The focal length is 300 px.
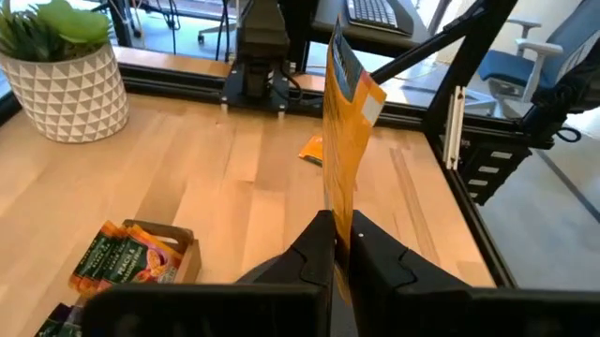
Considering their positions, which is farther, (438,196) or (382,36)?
(382,36)

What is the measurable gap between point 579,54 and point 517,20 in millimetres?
654

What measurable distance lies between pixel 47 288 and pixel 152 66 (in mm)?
448

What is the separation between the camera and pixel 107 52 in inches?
16.60

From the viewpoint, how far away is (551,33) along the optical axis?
7.412 ft

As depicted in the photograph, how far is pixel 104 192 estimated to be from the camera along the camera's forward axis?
1.311 feet

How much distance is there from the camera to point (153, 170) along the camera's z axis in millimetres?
440

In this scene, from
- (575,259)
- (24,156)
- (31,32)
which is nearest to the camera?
(31,32)

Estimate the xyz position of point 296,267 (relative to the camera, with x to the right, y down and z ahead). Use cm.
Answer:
(-0.1, 2.0, 6.5)

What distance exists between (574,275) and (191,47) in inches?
114.45

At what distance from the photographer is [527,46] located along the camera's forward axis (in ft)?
5.73

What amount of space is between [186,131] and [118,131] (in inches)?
4.06

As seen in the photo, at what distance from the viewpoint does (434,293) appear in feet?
0.14

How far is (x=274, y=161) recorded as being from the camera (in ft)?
1.63

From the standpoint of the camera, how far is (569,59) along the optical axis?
1798mm

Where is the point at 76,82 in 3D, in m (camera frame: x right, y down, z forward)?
(-0.298, -0.117, 0.396)

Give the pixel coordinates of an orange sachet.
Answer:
(346, 140)
